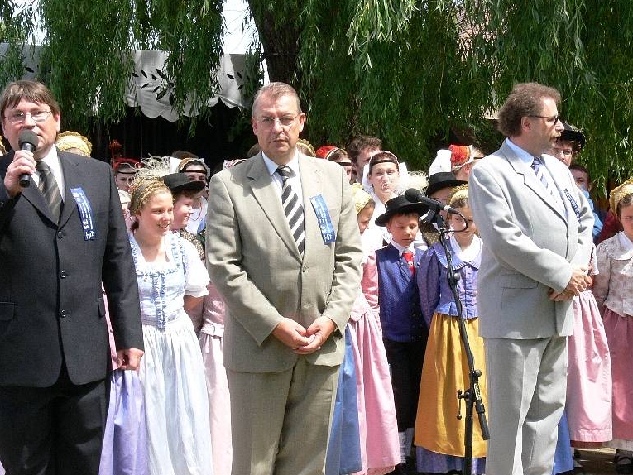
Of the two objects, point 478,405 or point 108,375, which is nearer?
point 108,375

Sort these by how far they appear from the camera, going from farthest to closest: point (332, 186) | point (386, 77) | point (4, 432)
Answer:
1. point (386, 77)
2. point (332, 186)
3. point (4, 432)

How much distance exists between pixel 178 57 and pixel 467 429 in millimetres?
6044

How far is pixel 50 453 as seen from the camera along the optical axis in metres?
3.95

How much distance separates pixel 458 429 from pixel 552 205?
1.82 m

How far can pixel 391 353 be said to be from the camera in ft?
21.7

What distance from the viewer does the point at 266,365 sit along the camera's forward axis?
4.38m

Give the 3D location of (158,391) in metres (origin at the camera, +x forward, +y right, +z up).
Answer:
(5.65, -0.86, -0.84)

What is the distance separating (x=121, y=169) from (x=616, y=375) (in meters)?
3.96

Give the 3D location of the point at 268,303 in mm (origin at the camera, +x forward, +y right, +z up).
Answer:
(4367, -202, -277)

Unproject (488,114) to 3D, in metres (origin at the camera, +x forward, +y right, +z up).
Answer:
(9.92, 1.64, 1.17)

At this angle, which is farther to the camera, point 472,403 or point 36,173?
point 472,403

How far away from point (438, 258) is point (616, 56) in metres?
3.43

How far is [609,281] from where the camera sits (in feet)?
22.9

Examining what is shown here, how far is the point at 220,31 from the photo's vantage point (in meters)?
10.0

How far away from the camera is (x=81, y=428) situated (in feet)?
12.9

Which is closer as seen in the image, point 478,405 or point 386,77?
point 478,405

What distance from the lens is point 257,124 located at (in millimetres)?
4567

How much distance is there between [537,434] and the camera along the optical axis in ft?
16.7

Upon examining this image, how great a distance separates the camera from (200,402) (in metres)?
5.78

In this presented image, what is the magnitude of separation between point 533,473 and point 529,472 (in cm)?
2

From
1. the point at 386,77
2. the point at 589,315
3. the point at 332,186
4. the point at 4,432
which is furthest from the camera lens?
the point at 386,77

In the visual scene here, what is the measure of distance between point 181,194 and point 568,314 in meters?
2.52
